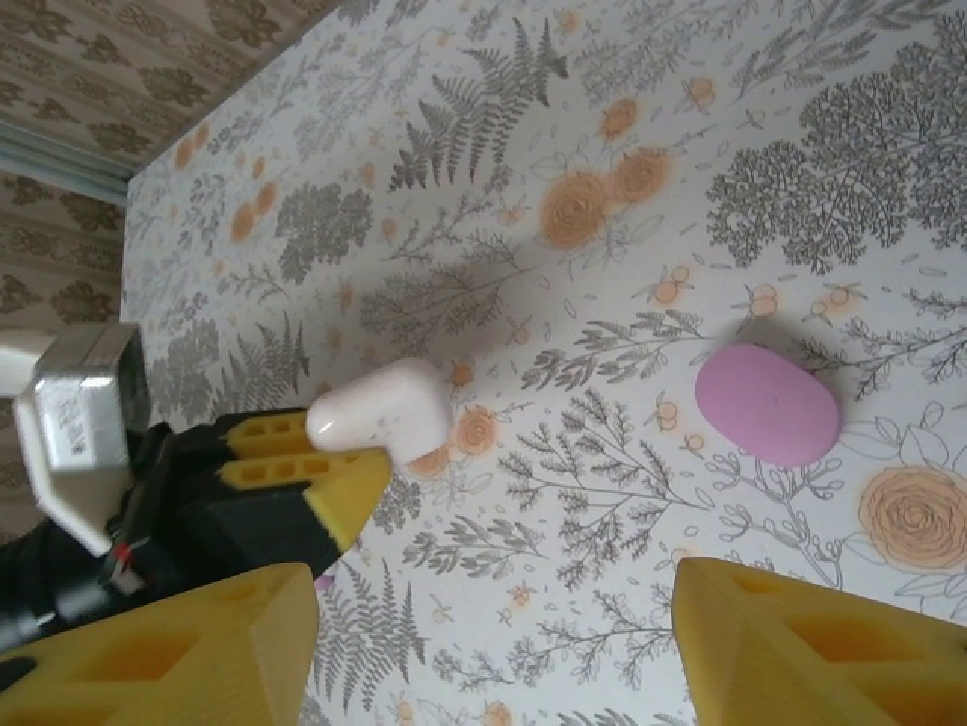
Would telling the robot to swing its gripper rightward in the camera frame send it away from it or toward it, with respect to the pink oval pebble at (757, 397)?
Toward it.
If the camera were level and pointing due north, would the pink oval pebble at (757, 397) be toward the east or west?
East.
